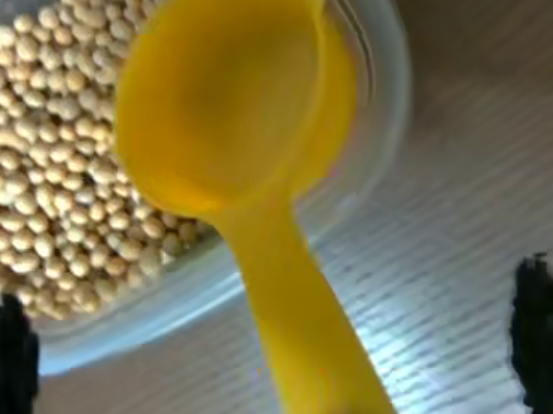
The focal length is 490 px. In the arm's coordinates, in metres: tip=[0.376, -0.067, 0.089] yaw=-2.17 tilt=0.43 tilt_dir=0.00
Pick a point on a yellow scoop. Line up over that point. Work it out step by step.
Yellow scoop: at (236, 113)
Going straight down, the gripper lands at: (272, 305)
Gap right in the image: about -0.016 m
Gap up in the image: about 0.043 m
Image right, in the arm's axes = (cos(yaw), sin(yaw)) = (cos(-2.17), sin(-2.17)) = (-0.564, -0.826)
Image up, in the arm's axes = (-sin(yaw), cos(yaw)) = (0.826, -0.564)
Move = gap right * image right + gap up * image up = -0.016 * (-0.564, -0.826) + 0.043 * (0.826, -0.564) = (0.045, -0.011) m
Target = tip + move = (0.376, -0.067) + (0.045, -0.011) = (0.421, -0.078) m
Length of the move = sqrt(0.045^2 + (-0.011)^2) = 0.046 m
Lined up already (within 0.02 m)? 0.046 >= 0.02, so no
